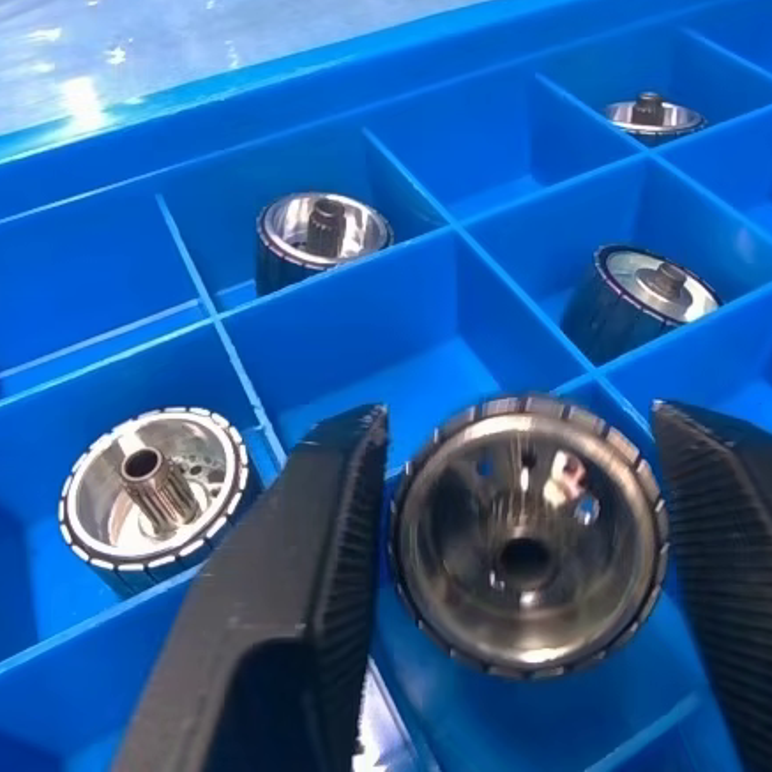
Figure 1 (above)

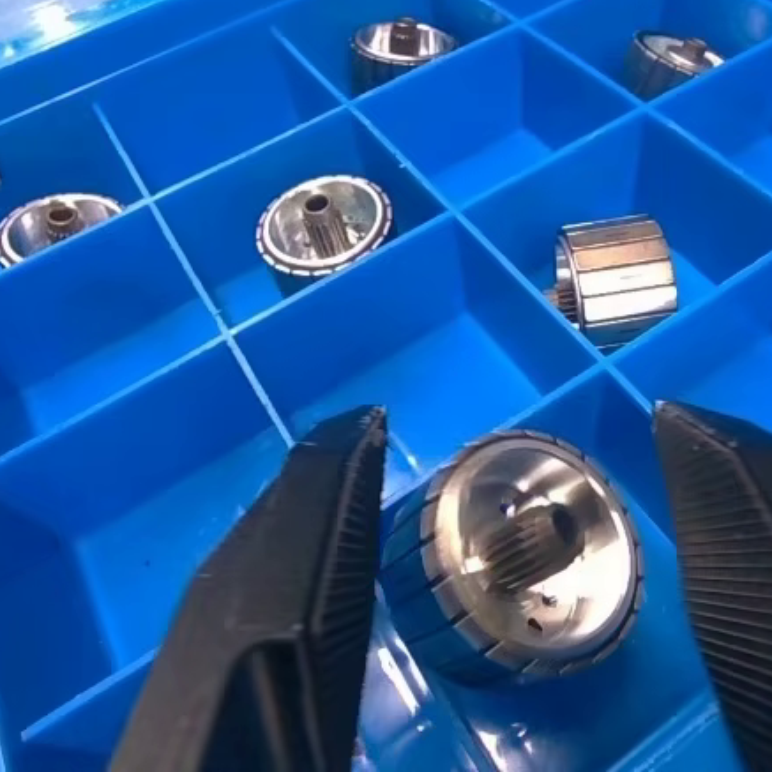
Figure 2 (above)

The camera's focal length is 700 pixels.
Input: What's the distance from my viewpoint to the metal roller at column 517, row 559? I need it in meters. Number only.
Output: 0.112
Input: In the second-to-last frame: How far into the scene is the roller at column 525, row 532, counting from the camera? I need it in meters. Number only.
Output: 0.095
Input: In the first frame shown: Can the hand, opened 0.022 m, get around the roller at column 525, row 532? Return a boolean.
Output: false
